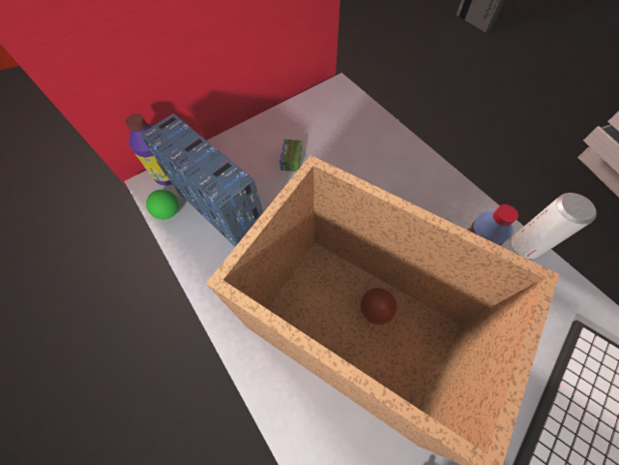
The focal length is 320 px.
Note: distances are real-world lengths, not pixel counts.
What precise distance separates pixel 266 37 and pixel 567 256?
1479 millimetres

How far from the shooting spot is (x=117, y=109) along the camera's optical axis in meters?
0.59

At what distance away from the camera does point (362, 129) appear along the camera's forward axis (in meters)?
0.72

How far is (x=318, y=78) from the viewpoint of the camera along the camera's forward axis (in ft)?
2.74

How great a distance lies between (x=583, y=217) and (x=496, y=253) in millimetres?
227

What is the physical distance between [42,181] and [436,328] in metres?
1.95

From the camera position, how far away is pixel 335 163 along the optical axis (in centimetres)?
67.9

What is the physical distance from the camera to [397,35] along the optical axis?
213.1cm

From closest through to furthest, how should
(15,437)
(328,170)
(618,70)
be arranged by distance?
(328,170), (15,437), (618,70)

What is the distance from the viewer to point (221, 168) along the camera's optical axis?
1.563 feet

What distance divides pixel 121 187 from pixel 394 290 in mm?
1537

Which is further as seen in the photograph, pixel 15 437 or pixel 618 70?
pixel 618 70

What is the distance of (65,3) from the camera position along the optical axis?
1.463ft

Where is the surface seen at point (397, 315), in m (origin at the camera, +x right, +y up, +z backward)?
(0.143, -0.135, -0.525)

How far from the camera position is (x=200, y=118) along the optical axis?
2.335ft

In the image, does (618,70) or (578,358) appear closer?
(578,358)

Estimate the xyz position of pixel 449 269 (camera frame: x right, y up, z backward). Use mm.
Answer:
(178, -48, -410)
